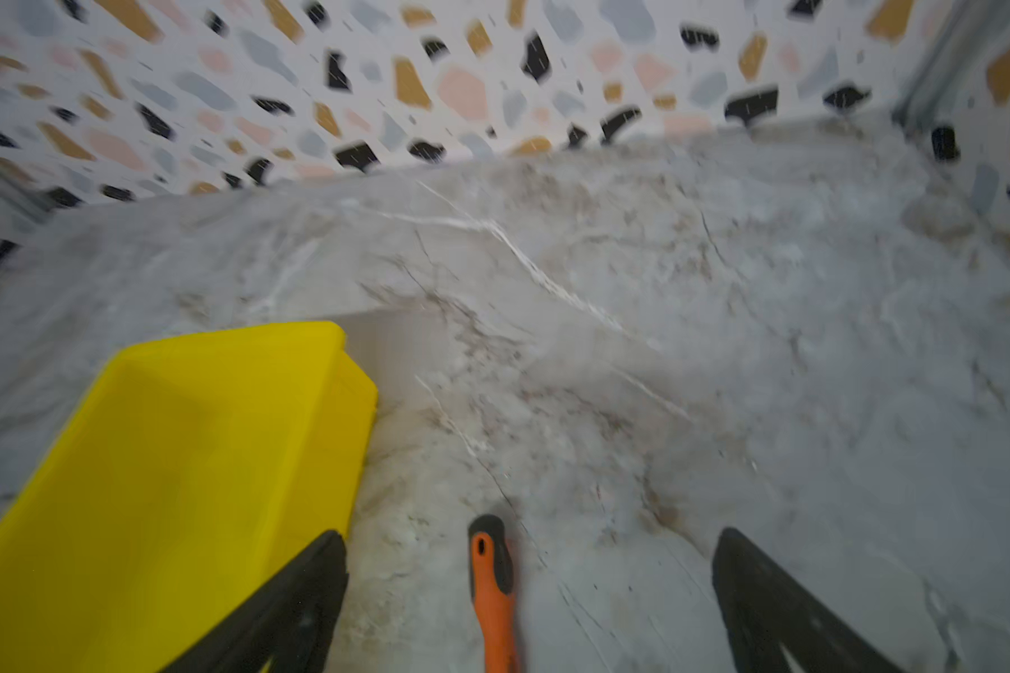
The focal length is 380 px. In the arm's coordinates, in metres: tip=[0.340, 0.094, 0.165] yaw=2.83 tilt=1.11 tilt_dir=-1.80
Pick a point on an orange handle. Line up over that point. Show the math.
Orange handle: at (492, 589)
Where the gripper would land: (577, 599)
Gap right in the picture ~ -0.044 m
Gap up in the picture ~ 0.002 m
Picture right, in the arm's axes = (cos(yaw), sin(yaw)) = (cos(2.83), sin(2.83)) = (-0.952, 0.307)
Picture up, in the arm's axes = (-sin(yaw), cos(yaw)) = (-0.307, -0.952)
Move = gap right * picture right + gap up * picture up = -0.044 * (-0.952, 0.307) + 0.002 * (-0.307, -0.952) = (0.041, -0.015) m
Goal = tip + move = (0.340, 0.094) + (0.041, -0.015) = (0.381, 0.079) m
Length of the move = sqrt(0.041**2 + (-0.015)**2) = 0.044 m
Lined up before the move (within 0.02 m)? 0.044 >= 0.02, so no
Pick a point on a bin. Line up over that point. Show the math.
Bin: at (174, 466)
Where the gripper would land: (577, 599)
Gap right in the picture ~ -0.303 m
Gap up in the picture ~ 0.079 m
Picture right, in the arm's axes = (cos(yaw), sin(yaw)) = (cos(2.83), sin(2.83)) = (-0.952, 0.307)
Picture up, in the arm's axes = (-sin(yaw), cos(yaw)) = (-0.307, -0.952)
Move = gap right * picture right + gap up * picture up = -0.303 * (-0.952, 0.307) + 0.079 * (-0.307, -0.952) = (0.264, -0.168) m
Goal = tip + move = (0.340, 0.094) + (0.264, -0.168) = (0.604, -0.074) m
Length of the move = sqrt(0.264**2 + (-0.168)**2) = 0.313 m
Lined up before the move (within 0.02 m)? 0.313 >= 0.02, so no
